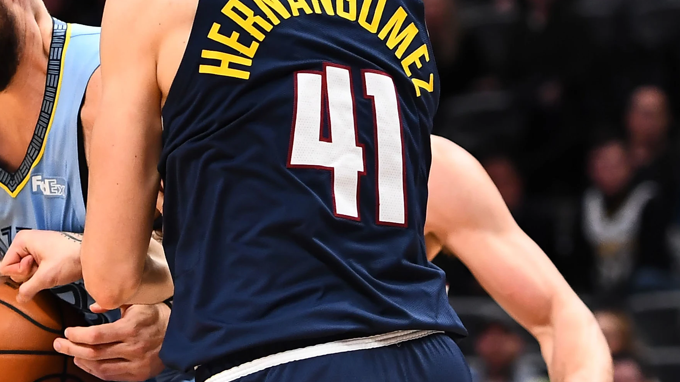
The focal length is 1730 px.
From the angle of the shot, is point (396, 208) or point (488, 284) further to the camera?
point (488, 284)

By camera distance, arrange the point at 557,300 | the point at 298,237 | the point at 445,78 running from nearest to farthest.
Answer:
the point at 298,237 < the point at 557,300 < the point at 445,78

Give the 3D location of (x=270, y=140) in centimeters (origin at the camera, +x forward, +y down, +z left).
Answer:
(328, -10, 13)

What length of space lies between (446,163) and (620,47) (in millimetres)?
8115

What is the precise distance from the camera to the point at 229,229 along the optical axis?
327 centimetres

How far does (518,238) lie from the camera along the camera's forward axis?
4119 mm

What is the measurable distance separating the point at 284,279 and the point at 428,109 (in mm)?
546

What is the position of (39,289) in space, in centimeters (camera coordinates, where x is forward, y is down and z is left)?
(376, 22, 66)

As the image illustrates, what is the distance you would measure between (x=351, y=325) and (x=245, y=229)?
27 cm

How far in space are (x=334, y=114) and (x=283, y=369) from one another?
0.50m

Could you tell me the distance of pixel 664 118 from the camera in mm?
11300

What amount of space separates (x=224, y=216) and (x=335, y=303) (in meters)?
0.27

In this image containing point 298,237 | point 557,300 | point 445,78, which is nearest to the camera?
point 298,237

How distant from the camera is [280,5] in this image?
335 centimetres

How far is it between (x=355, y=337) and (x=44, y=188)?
113 cm

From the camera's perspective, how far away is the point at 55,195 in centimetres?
406

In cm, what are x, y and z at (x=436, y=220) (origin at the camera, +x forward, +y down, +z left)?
(409, 7, -23)

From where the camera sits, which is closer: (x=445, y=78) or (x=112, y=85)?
(x=112, y=85)

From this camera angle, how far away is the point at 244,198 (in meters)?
3.27

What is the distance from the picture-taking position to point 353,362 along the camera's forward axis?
3.24m

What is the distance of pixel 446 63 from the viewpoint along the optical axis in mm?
12356

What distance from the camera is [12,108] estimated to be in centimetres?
414

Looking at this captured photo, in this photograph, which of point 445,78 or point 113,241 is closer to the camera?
point 113,241
